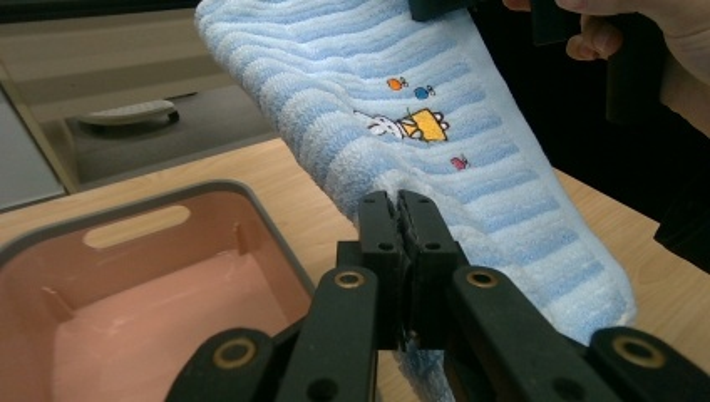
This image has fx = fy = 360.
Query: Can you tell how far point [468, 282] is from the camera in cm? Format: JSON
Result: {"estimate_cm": 6.9}
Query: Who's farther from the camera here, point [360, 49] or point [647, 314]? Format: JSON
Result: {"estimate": "point [647, 314]"}
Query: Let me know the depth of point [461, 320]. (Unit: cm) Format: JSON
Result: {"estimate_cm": 6.6}
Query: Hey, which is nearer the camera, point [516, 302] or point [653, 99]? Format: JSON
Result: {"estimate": "point [516, 302]"}
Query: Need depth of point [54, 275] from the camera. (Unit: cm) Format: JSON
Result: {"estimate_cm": 29.7}
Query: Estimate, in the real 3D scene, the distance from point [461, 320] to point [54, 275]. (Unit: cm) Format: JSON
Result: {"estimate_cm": 35.6}
